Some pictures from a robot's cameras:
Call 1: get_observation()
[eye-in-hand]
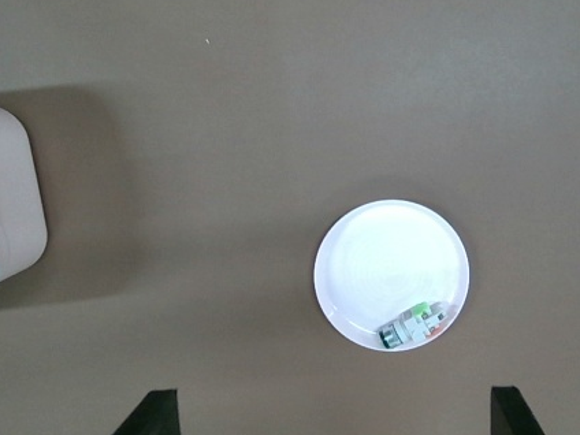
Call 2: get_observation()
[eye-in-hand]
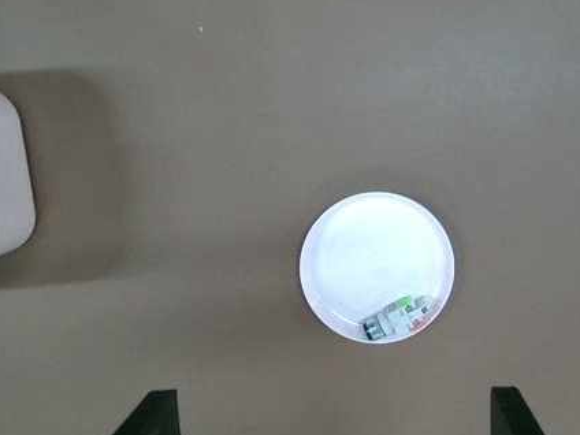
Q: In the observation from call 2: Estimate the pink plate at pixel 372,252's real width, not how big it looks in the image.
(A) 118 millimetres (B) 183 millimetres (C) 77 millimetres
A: (B) 183 millimetres
